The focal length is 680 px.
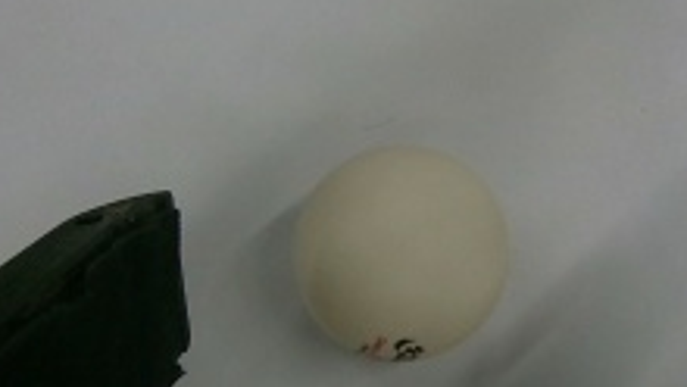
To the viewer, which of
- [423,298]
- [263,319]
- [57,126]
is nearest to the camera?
[423,298]

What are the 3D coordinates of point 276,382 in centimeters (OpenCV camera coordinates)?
(-1.3, 3.8, 14.1)

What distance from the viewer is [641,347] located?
0.13 m

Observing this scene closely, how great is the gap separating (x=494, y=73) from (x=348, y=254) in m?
0.07

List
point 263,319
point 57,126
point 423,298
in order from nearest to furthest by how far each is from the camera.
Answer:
point 423,298 < point 263,319 < point 57,126

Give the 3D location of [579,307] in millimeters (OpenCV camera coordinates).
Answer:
(50, 24, 139)

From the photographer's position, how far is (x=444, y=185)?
11.6 centimetres

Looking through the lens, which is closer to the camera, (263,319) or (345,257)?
(345,257)

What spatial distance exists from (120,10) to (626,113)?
12.8 cm

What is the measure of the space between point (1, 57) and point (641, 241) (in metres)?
0.16

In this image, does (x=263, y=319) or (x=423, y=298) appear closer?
(x=423, y=298)

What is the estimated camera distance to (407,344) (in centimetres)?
11.5

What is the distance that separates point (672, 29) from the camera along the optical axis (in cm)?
16.2

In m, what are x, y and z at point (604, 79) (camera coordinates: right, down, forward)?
(0.064, -0.028, 0.159)

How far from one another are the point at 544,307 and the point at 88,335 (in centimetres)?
9.6

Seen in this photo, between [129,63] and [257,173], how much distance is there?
4.4 cm

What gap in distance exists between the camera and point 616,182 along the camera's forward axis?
14.8 cm

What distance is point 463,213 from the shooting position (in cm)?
11.5

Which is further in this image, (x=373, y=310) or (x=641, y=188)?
(x=641, y=188)

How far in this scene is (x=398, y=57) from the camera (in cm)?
16.7

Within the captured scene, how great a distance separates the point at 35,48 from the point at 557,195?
0.13 metres

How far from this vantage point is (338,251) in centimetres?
11.4

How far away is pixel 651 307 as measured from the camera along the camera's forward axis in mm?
137
